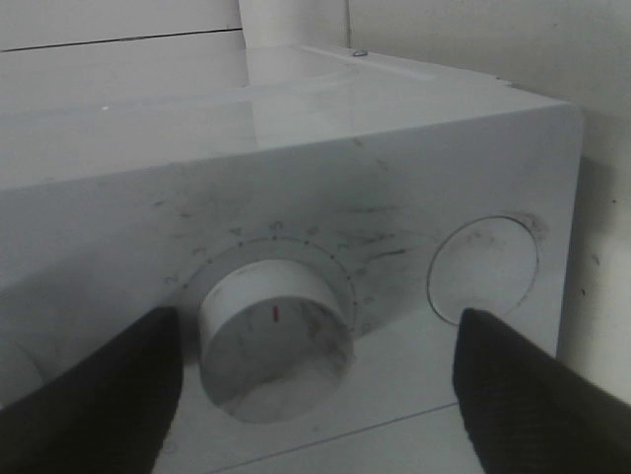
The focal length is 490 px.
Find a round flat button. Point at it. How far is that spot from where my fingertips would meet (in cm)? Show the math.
Where the fingertips would meet: at (316, 346), depth: about 12.0 cm
Round flat button: at (482, 272), depth: about 14.2 cm
Ahead = object depth - fingertip depth = 14.2 - 12.0 = 2.2 cm
Right of the fingertips: about 4.8 cm
Down from the fingertips: about -1.6 cm
Distance = sqrt(ahead^2 + right^2 + down^2) = sqrt(2.2^2 + 4.8^2 + (-1.6)^2) = 5.5 cm
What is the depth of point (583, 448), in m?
0.071
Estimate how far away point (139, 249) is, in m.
0.114
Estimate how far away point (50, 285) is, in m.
0.112
